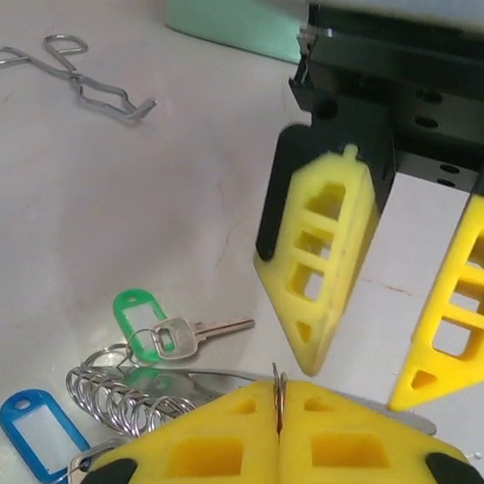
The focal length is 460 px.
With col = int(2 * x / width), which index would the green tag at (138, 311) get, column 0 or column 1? column 0
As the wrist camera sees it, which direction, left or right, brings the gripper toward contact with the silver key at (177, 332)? left
